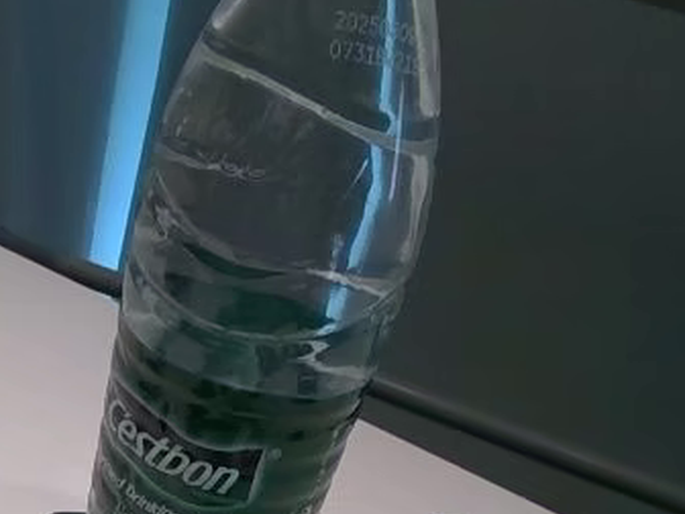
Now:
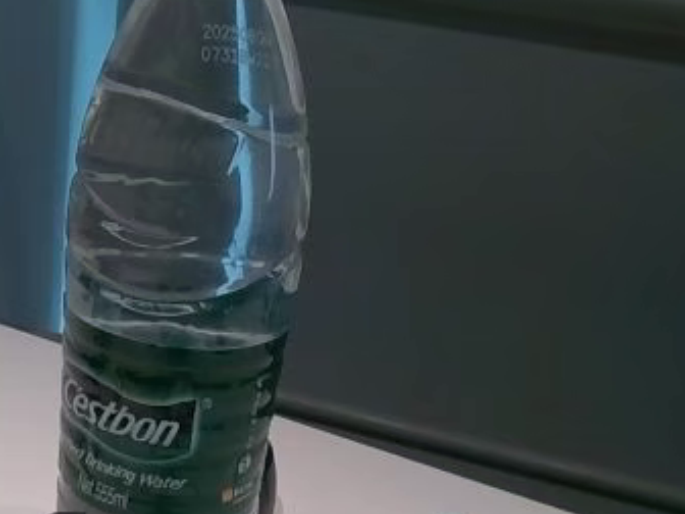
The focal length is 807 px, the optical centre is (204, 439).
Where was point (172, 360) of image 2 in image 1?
[241, 403]
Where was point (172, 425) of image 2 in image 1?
[231, 472]
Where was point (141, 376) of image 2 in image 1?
[202, 416]
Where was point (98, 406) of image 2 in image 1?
[148, 439]
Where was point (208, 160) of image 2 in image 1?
[318, 166]
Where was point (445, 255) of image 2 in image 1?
[512, 223]
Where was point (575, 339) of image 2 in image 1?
[638, 329]
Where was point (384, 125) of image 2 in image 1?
[466, 72]
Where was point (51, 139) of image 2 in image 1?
[102, 45]
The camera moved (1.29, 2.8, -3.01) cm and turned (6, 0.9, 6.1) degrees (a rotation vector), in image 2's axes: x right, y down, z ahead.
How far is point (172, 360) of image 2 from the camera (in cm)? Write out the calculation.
Match in image 1: (241, 403)
Lens distortion: small
With the camera's turn undone = (241, 403) rotated by (-6, -0.9, -6.1) degrees = (229, 484)
Shift in y = 484 − 360 = 124 px
Pixels from centre = 484 − 439 = 45 px
Depth = (focal length × move down − pixels from centre × move ahead) / shift = (807 × 2.8 − 45 × (-3.01)) / 124 = (2259.6 − (-135.45)) / 124 = 2395.05 / 124 = 19.3 cm
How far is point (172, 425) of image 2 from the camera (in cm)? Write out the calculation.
Match in image 1: (231, 472)
Lens distortion: small
With the camera's turn undone = (231, 472) rotated by (-6, -0.9, -6.1) degrees = (226, 555)
Shift in y = 555 − 425 = 130 px
Pixels from centre = 555 − 439 = 116 px
Depth = (focal length × move down − pixels from centre × move ahead) / shift = (807 × 2.8 − 116 × (-3.01)) / 130 = (2259.6 − (-349.16)) / 130 = 2608.76 / 130 = 20.1 cm
